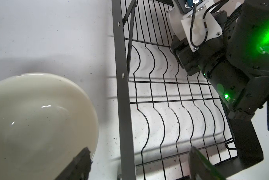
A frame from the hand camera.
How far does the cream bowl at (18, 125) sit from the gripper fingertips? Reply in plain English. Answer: Around 155 mm to the cream bowl at (18, 125).
